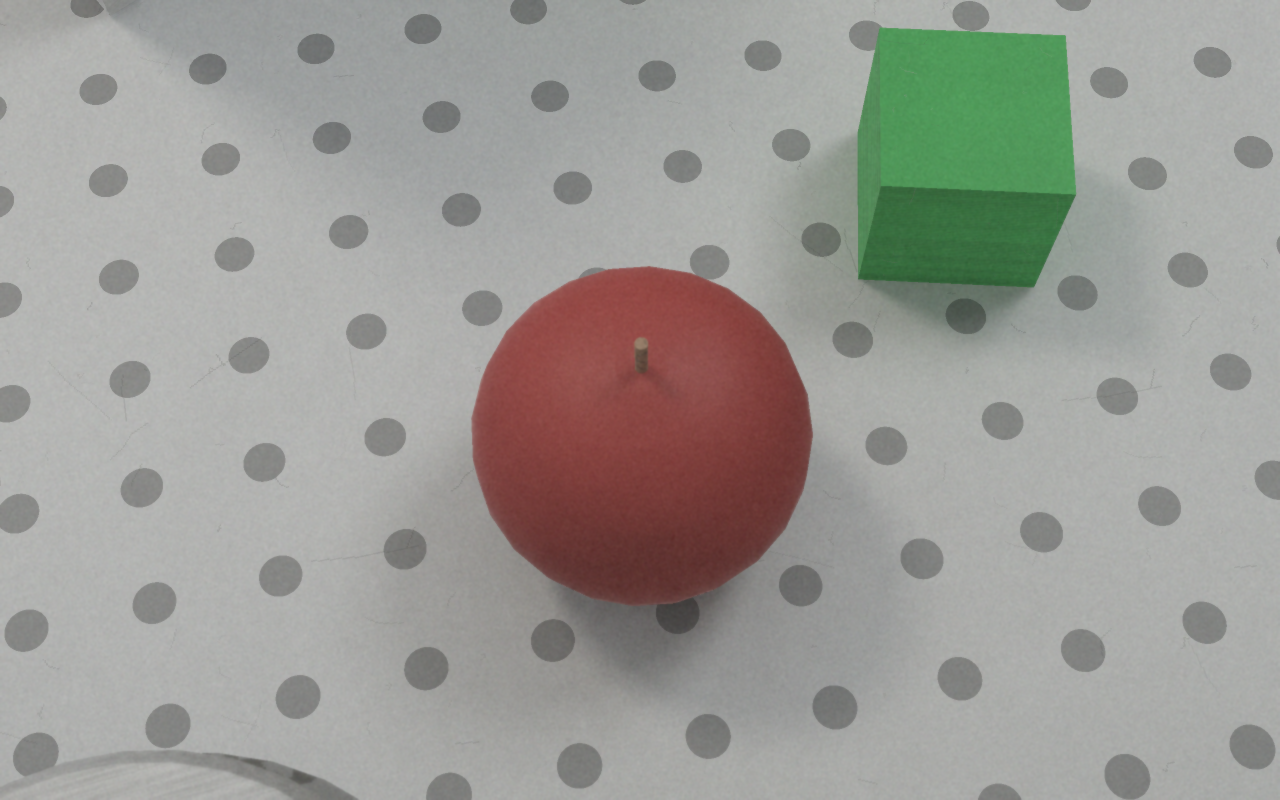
What distance separates point 1005,20 from the camera?
Answer:
0.420 meters.
If I'm looking through this camera, how far away is point 905,159?
Answer:
0.353 meters.
Tell me the distance from the viewpoint to the block located at 964,157.
Answer:
0.353 meters.
Distance of point 1054,735 from the lens?
Answer:
0.343 meters.
Quick one: depth of point 950,75?
Answer:
0.362 meters.
